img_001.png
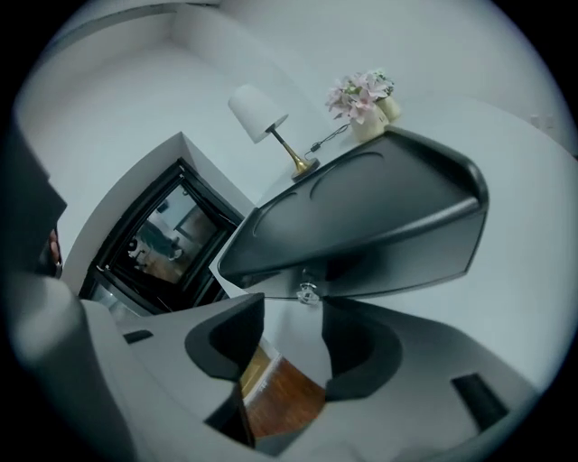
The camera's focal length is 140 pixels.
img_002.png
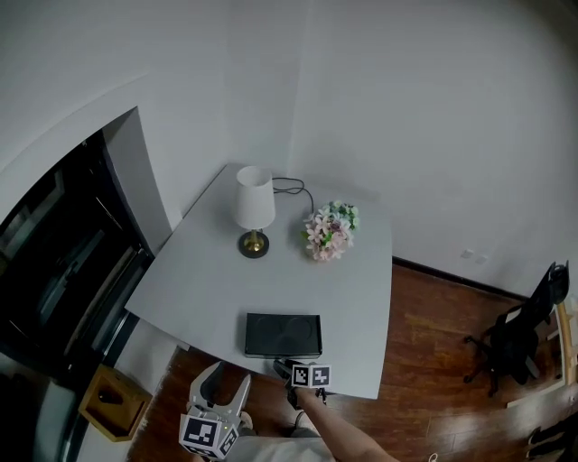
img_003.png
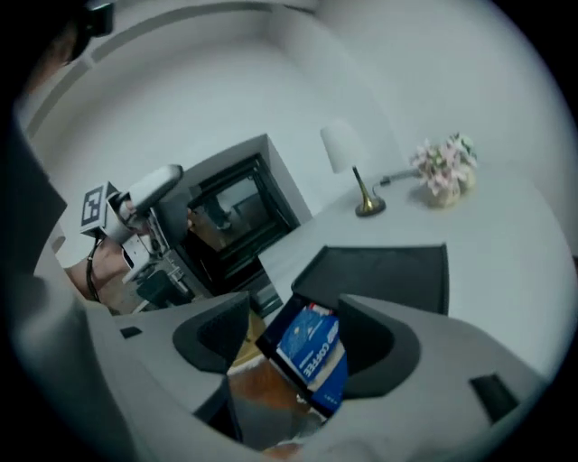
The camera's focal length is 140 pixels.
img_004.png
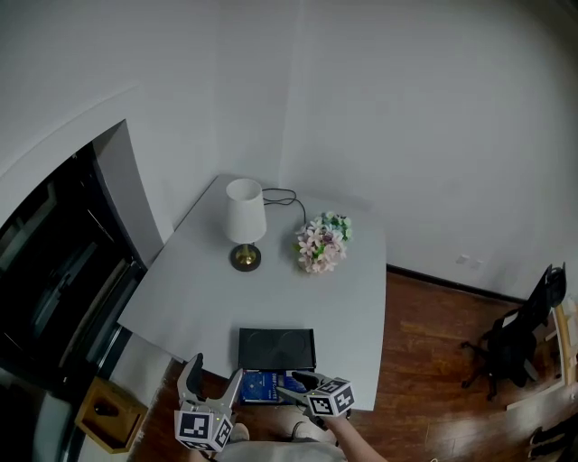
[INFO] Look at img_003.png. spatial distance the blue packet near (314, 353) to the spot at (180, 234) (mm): 279
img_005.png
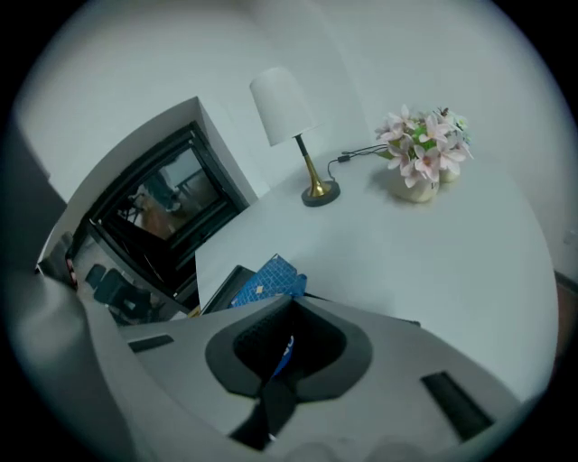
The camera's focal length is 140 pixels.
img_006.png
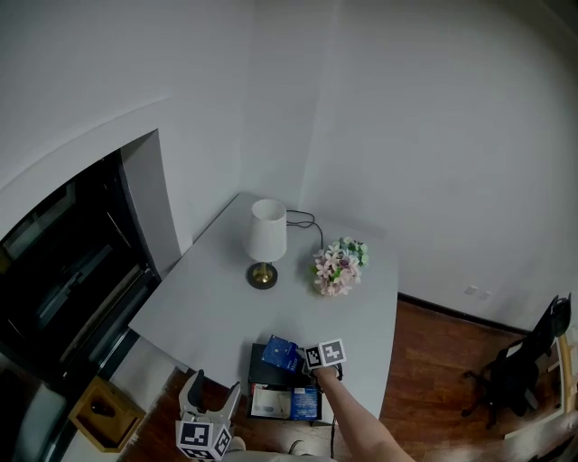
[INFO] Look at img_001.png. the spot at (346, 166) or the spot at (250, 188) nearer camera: spot at (346, 166)
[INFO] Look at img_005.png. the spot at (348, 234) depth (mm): 274
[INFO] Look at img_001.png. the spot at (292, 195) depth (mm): 182
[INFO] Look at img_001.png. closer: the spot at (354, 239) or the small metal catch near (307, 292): spot at (354, 239)
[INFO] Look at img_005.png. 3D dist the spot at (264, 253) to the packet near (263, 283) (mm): 188
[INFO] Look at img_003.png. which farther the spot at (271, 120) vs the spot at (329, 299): spot at (271, 120)
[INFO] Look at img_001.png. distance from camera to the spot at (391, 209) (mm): 62
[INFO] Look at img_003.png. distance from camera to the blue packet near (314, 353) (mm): 148
